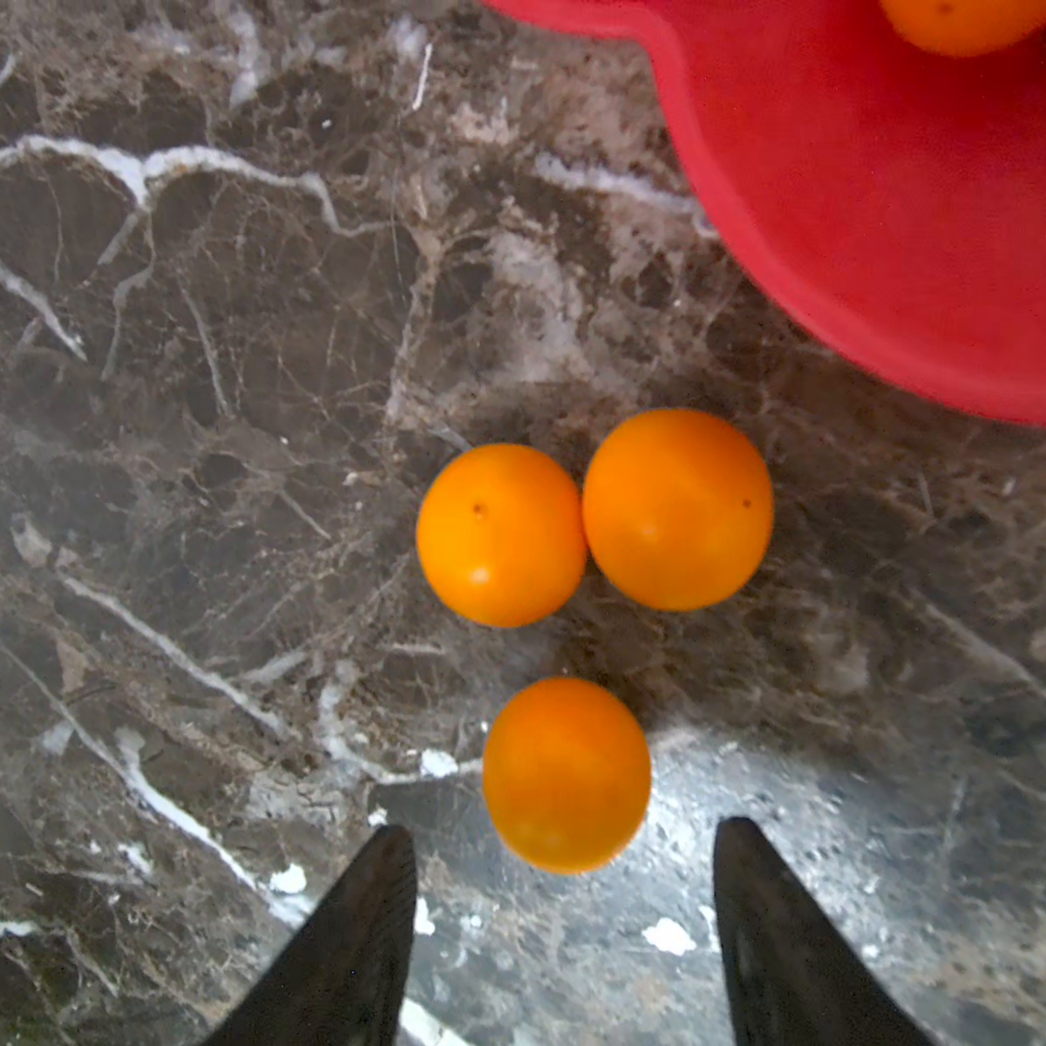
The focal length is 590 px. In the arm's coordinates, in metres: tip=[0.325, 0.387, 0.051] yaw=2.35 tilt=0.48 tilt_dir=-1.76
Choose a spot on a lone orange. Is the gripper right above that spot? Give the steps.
Lone orange: at (565, 775)
Going straight down, the gripper lands at: (580, 828)
Offset right in the image ~ -0.003 m
Offset up in the image ~ 0.008 m
Image right, in the arm's axes = (cos(yaw), sin(yaw)) = (cos(2.35), sin(2.35)) = (-0.703, 0.711)
Image up, in the arm's axes = (-sin(yaw), cos(yaw)) = (-0.711, -0.703)
Move = offset right * image right + offset up * image up = -0.003 * (-0.703, 0.711) + 0.008 * (-0.711, -0.703) = (-0.004, -0.008) m
Target = tip + move = (0.325, 0.387) + (-0.004, -0.008) = (0.321, 0.379) m
Distance to move = sqrt((-0.004)**2 + (-0.008)**2) = 0.009 m
Lined up (within 0.02 m)? 0.009 < 0.02, so yes
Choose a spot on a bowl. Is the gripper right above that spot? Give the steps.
Bowl: at (1043, 270)
Going straight down, the gripper lands at: (580, 828)
Offset right in the image ~ 0.059 m
Offset up in the image ~ 0.080 m
Image right, in the arm's axes = (cos(yaw), sin(yaw)) = (cos(2.35), sin(2.35)) = (-0.703, 0.711)
Image up, in the arm's axes = (-sin(yaw), cos(yaw)) = (-0.711, -0.703)
Move = offset right * image right + offset up * image up = 0.059 * (-0.703, 0.711) + 0.080 * (-0.711, -0.703) = (-0.098, -0.014) m
Target = tip + move = (0.325, 0.387) + (-0.098, -0.014) = (0.227, 0.373) m
Distance to move = sqrt((-0.098)**2 + (-0.014)**2) = 0.099 m
Lined up (within 0.02 m)? 0.099 >= 0.02, so no
